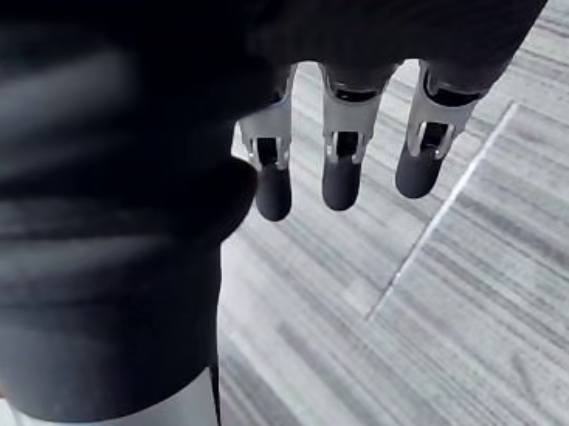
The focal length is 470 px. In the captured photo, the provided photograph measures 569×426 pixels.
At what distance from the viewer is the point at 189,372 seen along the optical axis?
0.061 meters

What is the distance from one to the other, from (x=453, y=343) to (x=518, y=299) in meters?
0.091

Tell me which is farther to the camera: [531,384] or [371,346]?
[371,346]

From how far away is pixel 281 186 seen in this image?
6.53 inches

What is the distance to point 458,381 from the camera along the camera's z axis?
0.515 m

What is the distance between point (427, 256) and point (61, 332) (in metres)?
0.567

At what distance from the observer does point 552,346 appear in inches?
18.01

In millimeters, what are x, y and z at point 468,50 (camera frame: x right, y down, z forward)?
(34, -30, 88)

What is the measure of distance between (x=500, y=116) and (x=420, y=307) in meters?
0.247

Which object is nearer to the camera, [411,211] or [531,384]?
[531,384]

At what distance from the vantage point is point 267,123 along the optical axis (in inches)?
5.69

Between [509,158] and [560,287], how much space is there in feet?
0.522

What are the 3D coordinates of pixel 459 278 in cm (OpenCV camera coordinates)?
(20.9, 7.8, 54.3)

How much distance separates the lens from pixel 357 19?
0.070m

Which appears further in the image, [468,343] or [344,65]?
[468,343]

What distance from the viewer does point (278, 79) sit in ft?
0.212

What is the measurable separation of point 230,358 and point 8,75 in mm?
793

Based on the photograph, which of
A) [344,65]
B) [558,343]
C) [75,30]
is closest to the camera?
[75,30]

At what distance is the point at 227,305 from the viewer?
817mm

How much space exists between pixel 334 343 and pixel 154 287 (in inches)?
24.71

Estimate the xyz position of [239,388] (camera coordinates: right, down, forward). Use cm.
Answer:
(-7.6, 29.1, 75.8)

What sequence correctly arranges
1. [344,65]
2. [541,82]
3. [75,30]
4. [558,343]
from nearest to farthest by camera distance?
1. [75,30]
2. [344,65]
3. [558,343]
4. [541,82]

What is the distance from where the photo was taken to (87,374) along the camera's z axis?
0.054 m
